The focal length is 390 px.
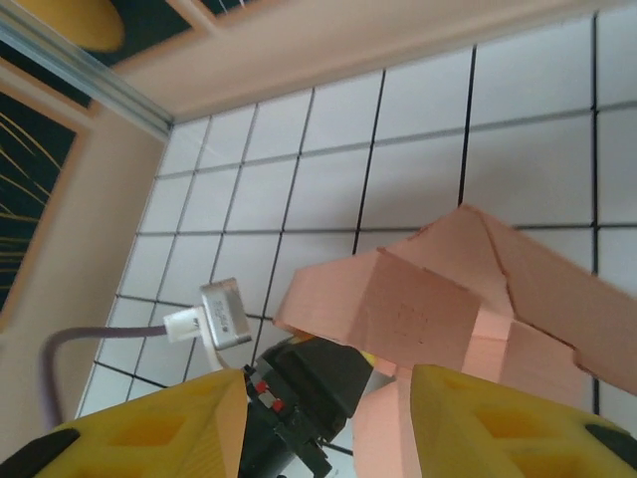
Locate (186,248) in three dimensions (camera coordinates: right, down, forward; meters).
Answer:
(-0.183, 0.007, 0.546)

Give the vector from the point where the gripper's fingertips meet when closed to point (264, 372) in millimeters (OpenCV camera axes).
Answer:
(-34, 42, 140)

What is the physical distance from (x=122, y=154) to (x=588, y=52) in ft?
2.196

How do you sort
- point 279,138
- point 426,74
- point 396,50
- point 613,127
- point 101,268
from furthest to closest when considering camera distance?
point 101,268, point 279,138, point 396,50, point 426,74, point 613,127

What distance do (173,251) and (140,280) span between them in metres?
0.075

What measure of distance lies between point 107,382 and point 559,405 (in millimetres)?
603

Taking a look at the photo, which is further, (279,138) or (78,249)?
(78,249)

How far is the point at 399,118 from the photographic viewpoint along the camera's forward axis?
0.418m

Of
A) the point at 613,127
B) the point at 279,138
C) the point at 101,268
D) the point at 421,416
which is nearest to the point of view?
the point at 421,416

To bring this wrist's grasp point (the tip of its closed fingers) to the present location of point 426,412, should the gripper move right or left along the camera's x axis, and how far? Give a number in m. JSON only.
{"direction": "right", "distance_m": 0.020}

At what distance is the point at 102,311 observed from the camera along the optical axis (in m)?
0.614

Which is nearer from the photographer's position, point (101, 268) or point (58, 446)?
point (58, 446)

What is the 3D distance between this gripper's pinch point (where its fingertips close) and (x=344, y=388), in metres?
0.172

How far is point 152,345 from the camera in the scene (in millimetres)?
517

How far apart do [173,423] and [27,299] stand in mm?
636

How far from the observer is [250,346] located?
42.7 cm

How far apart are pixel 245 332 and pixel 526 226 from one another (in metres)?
0.234

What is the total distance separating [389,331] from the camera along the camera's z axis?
147 millimetres

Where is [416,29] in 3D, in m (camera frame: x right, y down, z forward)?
(0.108, -0.235, 0.429)

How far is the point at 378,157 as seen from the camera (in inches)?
16.41

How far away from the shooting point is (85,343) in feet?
1.946

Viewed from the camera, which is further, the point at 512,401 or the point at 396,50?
the point at 396,50

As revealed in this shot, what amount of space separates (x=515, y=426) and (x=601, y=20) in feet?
1.323

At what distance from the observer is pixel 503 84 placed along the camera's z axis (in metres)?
0.365

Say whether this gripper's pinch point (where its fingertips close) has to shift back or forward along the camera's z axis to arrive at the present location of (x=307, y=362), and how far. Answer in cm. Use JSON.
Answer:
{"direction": "forward", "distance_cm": 15.7}

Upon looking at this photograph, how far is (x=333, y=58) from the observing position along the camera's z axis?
0.498 metres

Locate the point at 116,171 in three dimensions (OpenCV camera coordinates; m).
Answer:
(-0.346, -0.123, 0.672)
